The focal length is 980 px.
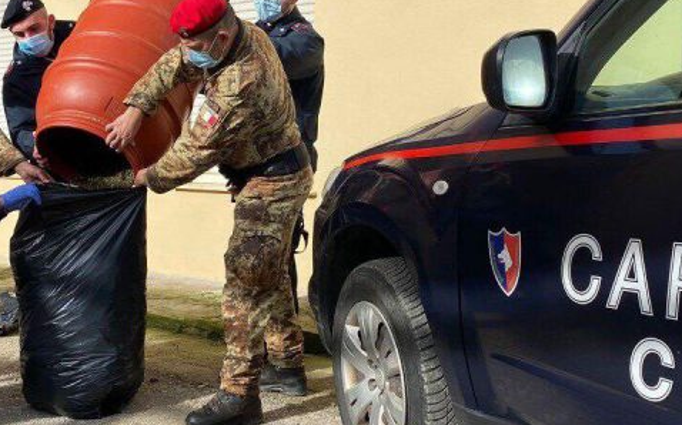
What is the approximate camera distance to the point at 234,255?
398 cm

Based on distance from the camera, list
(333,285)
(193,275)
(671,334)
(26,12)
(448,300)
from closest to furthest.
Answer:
(671,334) < (448,300) < (333,285) < (26,12) < (193,275)

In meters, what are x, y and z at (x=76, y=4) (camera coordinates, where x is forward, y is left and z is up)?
(8.41, 2.27, 1.78)

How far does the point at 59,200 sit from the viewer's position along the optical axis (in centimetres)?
396

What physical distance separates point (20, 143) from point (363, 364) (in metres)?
2.46

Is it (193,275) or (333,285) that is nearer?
(333,285)

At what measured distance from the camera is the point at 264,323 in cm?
408

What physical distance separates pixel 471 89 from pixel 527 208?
3647 millimetres

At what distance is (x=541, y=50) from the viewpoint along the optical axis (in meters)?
2.40

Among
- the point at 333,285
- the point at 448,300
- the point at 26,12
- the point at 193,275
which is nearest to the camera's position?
the point at 448,300

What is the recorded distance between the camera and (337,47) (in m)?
6.76

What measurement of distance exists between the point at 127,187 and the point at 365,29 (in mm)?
2947

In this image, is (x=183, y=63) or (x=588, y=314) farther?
(x=183, y=63)

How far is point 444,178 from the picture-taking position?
2884mm

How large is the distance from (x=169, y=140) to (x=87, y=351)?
0.94 metres

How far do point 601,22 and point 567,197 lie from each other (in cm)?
46

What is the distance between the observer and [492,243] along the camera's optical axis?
8.59 ft

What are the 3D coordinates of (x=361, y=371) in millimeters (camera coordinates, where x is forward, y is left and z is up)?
(3394, -71, -549)

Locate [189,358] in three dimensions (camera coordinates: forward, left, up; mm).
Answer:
(5441, 843, -811)

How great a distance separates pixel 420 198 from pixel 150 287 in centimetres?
470

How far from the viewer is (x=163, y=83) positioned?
387 cm

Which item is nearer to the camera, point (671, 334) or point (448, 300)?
point (671, 334)

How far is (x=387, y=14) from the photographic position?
6.47m
